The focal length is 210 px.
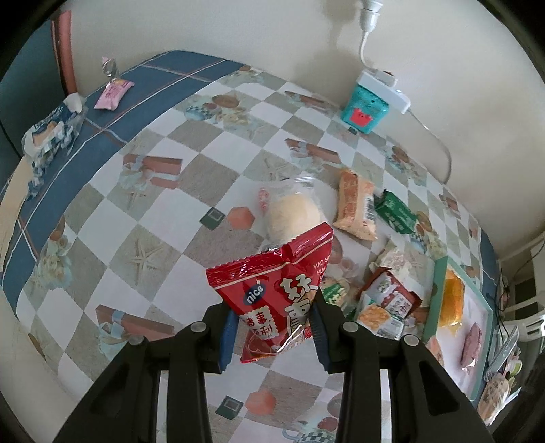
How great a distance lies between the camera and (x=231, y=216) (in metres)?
0.233

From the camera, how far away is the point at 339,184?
0.938ft

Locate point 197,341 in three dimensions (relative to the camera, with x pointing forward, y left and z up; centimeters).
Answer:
(6.9, 2.8, -4.1)

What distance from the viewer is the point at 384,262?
24.0 centimetres

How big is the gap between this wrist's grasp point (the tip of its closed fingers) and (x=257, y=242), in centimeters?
10.3

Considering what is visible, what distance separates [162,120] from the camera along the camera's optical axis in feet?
0.877

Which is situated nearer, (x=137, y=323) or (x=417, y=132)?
(x=137, y=323)

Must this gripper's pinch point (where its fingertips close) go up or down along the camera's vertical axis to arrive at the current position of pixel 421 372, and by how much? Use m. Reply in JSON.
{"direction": "down", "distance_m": 0.016}

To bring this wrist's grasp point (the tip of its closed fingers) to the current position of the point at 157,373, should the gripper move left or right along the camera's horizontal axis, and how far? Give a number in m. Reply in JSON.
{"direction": "left", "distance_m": 0.046}

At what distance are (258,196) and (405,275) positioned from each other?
8.80 inches

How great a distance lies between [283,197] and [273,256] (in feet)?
0.417

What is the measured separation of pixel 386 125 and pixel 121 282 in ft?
1.899

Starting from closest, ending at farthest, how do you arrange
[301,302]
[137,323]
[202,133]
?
1. [301,302]
2. [137,323]
3. [202,133]

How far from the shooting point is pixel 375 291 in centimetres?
21.1

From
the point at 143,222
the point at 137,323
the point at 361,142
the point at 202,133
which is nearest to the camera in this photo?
the point at 137,323

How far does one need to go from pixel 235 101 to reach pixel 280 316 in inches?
14.42

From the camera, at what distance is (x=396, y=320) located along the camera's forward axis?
184 millimetres

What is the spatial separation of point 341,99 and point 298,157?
25.6 centimetres

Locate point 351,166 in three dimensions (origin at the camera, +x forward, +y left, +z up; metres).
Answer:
(0.321, -0.133, 0.115)

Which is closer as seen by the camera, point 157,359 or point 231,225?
point 157,359

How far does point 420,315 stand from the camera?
0.245m

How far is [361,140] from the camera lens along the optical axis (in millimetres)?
368

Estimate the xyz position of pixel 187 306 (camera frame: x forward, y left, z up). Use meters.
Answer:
(0.184, 0.082, -0.070)

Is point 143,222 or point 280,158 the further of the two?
point 280,158

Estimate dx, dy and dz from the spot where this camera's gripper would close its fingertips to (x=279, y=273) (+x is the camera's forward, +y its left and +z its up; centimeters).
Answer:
(-3.3, -0.4, 1.6)

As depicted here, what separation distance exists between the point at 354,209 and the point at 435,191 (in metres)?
0.336

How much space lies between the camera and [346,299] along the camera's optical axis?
227 mm
